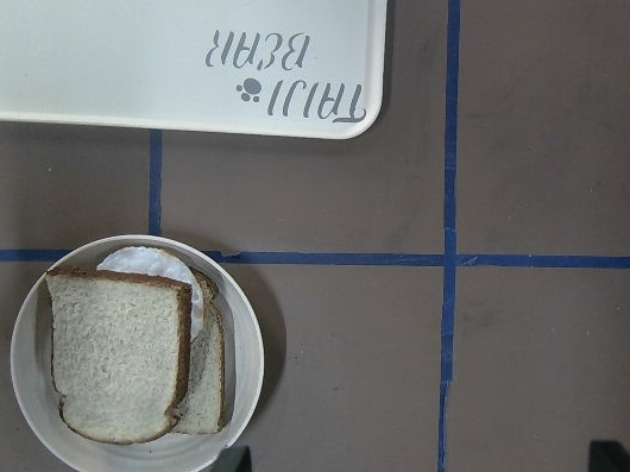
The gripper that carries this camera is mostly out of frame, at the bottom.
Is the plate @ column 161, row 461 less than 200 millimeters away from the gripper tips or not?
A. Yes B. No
B.
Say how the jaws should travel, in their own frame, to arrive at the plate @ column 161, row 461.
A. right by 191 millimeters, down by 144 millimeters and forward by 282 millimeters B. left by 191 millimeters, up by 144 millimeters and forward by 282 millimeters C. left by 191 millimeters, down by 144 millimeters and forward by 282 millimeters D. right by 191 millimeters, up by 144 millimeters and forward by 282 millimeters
C.
